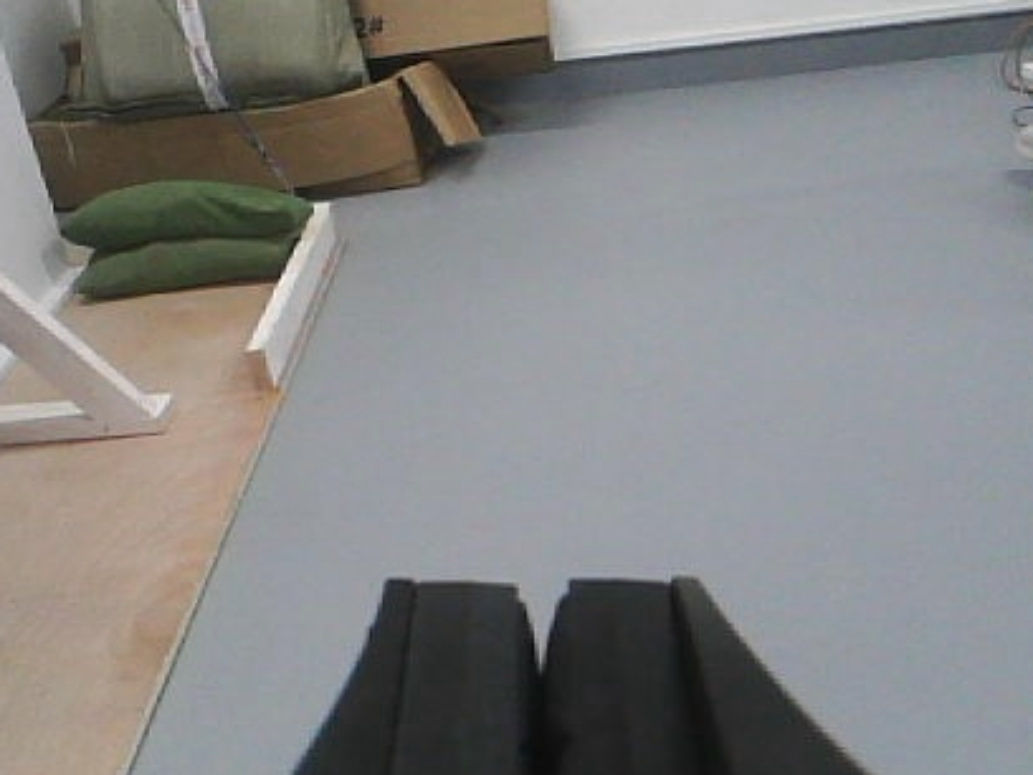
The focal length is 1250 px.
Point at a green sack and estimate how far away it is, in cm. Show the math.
Pixel: (145, 214)
Edges: (63, 220), (308, 204)
Apparent span = sqrt((308 - 63)**2 + (220 - 204)**2) = 246 px
Actual span ~ 47.5 cm
Depth = focal length * actual span / apparent span = 1250 * 47.5 / 246 = 241.4 cm
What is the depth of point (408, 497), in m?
1.78
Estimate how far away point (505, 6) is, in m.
3.02
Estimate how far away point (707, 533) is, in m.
1.64
